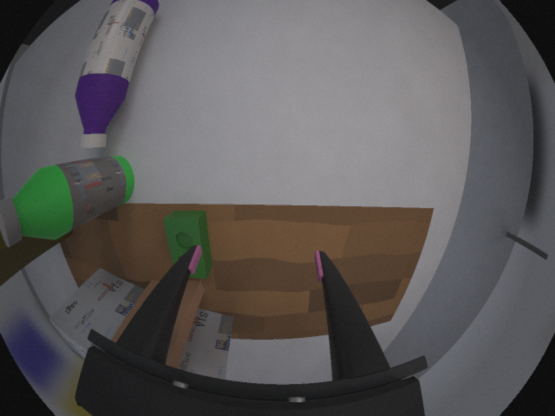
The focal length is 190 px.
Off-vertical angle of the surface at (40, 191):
28 degrees
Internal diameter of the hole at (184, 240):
0.7 inches
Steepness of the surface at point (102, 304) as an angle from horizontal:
90 degrees
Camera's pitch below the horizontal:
73 degrees
